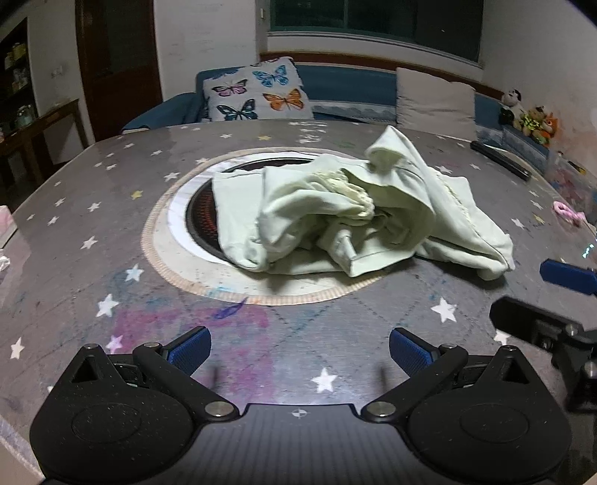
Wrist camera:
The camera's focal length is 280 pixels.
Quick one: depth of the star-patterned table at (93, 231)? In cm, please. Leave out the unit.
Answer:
29.6
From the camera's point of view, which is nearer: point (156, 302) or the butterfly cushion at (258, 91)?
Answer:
point (156, 302)
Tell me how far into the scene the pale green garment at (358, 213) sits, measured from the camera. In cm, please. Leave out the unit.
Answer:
21.0
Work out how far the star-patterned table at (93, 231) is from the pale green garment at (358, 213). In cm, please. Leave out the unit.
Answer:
33.5
